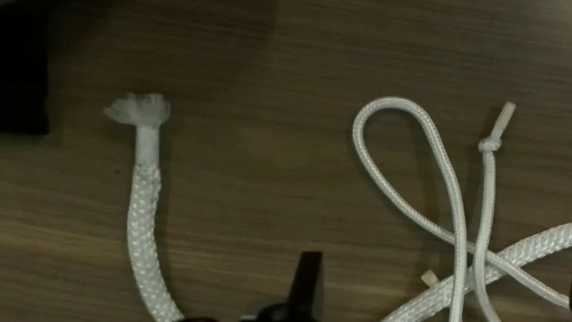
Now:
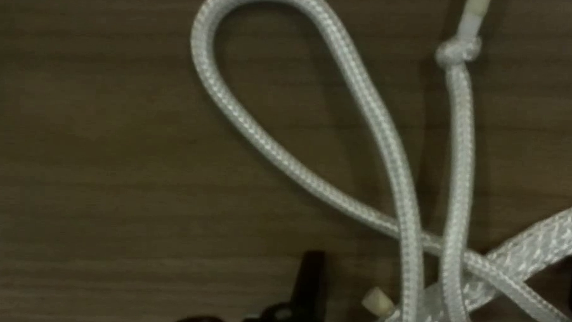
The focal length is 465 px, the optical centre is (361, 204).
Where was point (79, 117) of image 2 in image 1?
[278, 155]
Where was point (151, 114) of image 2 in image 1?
[319, 158]
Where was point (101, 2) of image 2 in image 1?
[305, 97]
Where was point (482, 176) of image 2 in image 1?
[495, 211]
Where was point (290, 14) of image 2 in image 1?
[406, 116]
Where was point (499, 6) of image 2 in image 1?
[512, 124]
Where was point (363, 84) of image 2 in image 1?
[441, 156]
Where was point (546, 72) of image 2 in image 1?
[532, 159]
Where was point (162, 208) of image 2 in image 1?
[313, 211]
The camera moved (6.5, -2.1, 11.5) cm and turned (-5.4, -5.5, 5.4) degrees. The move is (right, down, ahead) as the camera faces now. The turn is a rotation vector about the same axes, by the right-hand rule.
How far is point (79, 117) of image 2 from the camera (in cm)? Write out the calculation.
Match in image 1: (278, 155)
Lens distortion: small
With the camera's turn undone = (278, 155) rotated by (5.4, 5.5, -5.4) degrees = (316, 117)
Parallax in x = 316 - 79 = 237 px
Pixels from centre = 316 - 361 = -45 px
Depth = (focal length × move right - pixels from centre × move ahead) / parallax = (465 × 6.5 - (-45) × 11.5) / 237 = (3022.5 - (-517.5)) / 237 = 3540 / 237 = 14.9 cm
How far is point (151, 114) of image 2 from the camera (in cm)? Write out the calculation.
Match in image 1: (319, 158)
Lens distortion: small
With the camera's turn undone = (319, 158) rotated by (5.4, 5.5, -5.4) degrees = (357, 116)
Parallax in x = 357 - 151 = 206 px
Pixels from centre = 357 - 361 = -4 px
Depth = (focal length × move right - pixels from centre × move ahead) / parallax = (465 × 6.5 - (-4) × 11.5) / 206 = (3022.5 - (-46)) / 206 = 3068.5 / 206 = 14.9 cm
